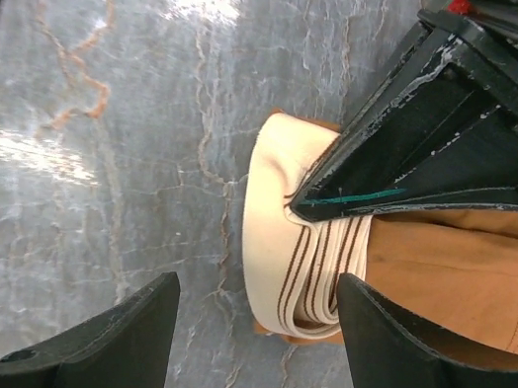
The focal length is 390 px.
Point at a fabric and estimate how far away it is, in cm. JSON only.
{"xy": [296, 258], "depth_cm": 16.3}
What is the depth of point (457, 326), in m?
0.198
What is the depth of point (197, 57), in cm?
15.4
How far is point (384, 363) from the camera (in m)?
0.094
